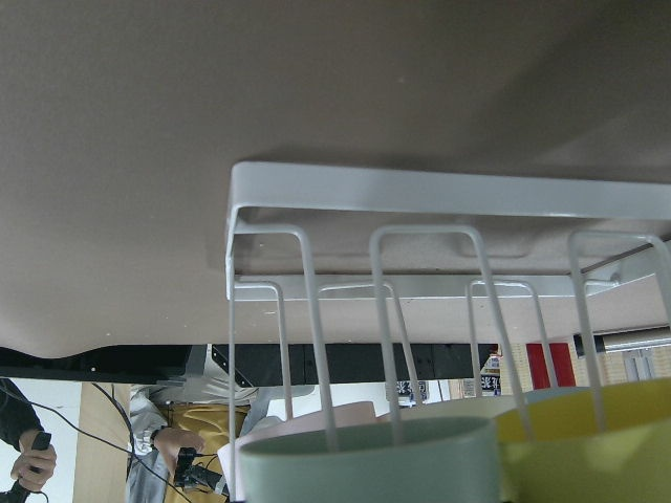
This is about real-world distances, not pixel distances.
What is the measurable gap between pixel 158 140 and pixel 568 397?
0.166m

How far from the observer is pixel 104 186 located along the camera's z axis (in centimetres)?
15.8

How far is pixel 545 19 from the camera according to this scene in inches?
3.89

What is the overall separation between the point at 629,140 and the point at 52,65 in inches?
6.19

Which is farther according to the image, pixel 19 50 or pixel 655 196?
pixel 655 196

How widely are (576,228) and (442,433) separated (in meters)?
0.120

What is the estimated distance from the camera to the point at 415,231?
211 millimetres

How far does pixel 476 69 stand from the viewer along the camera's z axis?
0.113m

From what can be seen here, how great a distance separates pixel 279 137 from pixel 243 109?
0.62 inches

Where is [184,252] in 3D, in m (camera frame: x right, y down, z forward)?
(-0.071, -0.001, 0.227)

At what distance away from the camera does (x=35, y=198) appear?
163 mm

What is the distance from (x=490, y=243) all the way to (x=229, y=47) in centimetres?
17.1

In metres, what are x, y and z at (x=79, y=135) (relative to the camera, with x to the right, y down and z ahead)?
(-0.068, -0.032, 0.129)

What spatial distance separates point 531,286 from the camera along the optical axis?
0.926 ft

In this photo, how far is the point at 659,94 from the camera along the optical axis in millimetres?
126

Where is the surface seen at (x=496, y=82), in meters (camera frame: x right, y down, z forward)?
(0.039, -0.042, 0.118)

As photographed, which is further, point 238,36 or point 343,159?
point 343,159

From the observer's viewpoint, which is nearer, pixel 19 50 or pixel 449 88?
pixel 19 50

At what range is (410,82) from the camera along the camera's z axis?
0.380ft

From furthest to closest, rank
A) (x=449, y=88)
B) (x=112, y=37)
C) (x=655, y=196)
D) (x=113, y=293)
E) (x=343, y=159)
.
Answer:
(x=113, y=293) → (x=655, y=196) → (x=343, y=159) → (x=449, y=88) → (x=112, y=37)

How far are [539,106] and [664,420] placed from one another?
0.281ft

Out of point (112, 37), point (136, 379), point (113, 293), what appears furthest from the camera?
point (136, 379)

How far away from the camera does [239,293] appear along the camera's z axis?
10.50 inches
